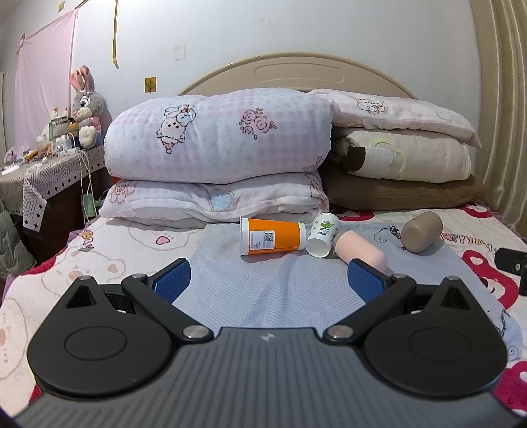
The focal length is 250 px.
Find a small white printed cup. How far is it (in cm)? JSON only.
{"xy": [323, 234], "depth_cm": 49.9}
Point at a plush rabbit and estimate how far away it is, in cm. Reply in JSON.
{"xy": [86, 105], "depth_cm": 102.3}
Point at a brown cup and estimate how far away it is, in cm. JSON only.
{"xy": [422, 231], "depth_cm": 46.6}
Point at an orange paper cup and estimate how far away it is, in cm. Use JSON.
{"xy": [273, 236], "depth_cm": 50.0}
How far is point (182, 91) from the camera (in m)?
1.070
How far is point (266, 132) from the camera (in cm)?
56.6
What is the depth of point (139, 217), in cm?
64.9
